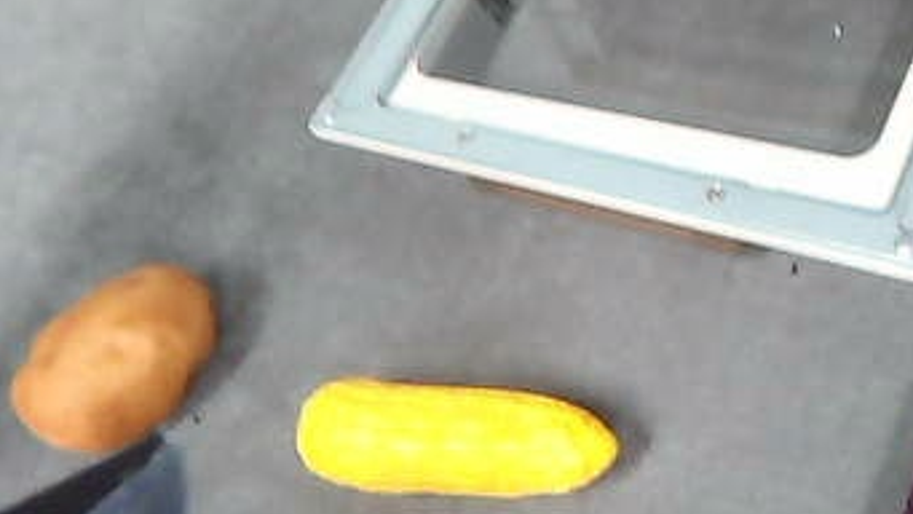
**Question:** In image pixel coordinates, with x growing rightward, does the matte brown potato have a larger x value than the corn? Format: JSON
**Answer:** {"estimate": "no"}

**Question:** If one person said the matte brown potato is left of the corn and another said the corn is left of the matte brown potato, which claim would be wrong, the second claim or the first claim? Format: JSON
**Answer:** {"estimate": "the second claim"}

